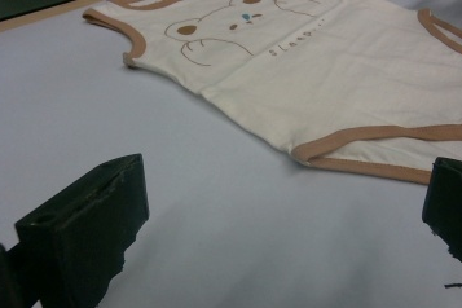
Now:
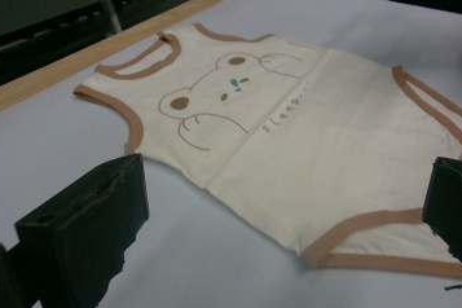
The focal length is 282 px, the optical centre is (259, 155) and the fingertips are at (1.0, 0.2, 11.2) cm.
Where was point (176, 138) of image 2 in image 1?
[177, 55]
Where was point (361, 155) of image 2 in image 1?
[374, 79]
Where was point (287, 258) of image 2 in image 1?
[279, 158]
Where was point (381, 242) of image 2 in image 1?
[386, 152]
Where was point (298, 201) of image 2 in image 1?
[297, 110]
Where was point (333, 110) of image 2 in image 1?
[347, 42]
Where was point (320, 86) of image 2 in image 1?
[336, 23]
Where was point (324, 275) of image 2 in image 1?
[317, 176]
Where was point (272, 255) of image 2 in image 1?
[262, 155]
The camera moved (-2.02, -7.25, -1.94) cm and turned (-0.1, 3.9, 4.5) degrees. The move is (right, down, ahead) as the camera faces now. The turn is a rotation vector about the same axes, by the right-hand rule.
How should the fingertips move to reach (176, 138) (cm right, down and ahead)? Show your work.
In image 1: (177, 55)
Lens distortion: small
Corrected for the turn = (177, 55) rotated by (0.1, -3.9, -4.5) degrees = (148, 60)
Shift in y = 60 − 138 = -78 px
Pixels from centre = 60 − 155 = -95 px
Depth = (focal length × move down − pixels from centre × move ahead) ÷ shift = (282 × (-7.25) − (-95) × (-1.94)) ÷ (-78) = (-2044.5 − 184.3) ÷ (-78) = -2228.8 ÷ (-78) = 28.6 cm
Right of the camera = (x − centre x) × depth ÷ focal length = (176 − 259) × 28.6 ÷ 282 = -8.4 cm
Down from the camera = (y − centre y) × depth ÷ focal length = (138 − 155) × 28.6 ÷ 282 = -1.7 cm
From the fingertips = (right, down, depth) − fingertips = (-8.4, -1.7, 28.6) − (1.0, 0.2, 11.2) = (-9.4, -1.9, 17.4) cm
If I closed now, would that point be between the fingertips? no
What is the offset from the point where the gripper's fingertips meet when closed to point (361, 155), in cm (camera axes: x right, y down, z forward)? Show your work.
In image 1: (374, 79)
Lens distortion: small
Corrected for the turn = (374, 79) rotated by (0.1, -3.9, -4.5) degrees = (346, 72)
Shift in y = 72 − 155 = -83 px
Pixels from centre = 72 − 155 = -83 px
Depth = (focal length × move down − pixels from centre × move ahead) ÷ shift = (282 × (-7.25) − (-83) × (-1.94)) ÷ (-83) = (-2044.5 − 161.02) ÷ (-83) = -2205.52 ÷ (-83) = 26.6 cm
Right of the camera = (x − centre x) × depth ÷ focal length = (361 − 259) × 26.6 ÷ 282 = 9.6 cm
Down from the camera = (y − centre y) × depth ÷ focal length = (155 − 155) × 26.6 ÷ 282 = 0.0 cm
From the fingertips = (right, down, depth) − fingertips = (9.6, 0.0, 26.6) − (1.0, 0.2, 11.2) = (8.6, -0.2, 15.4) cm
If I closed now, would that point be between the fingertips? no
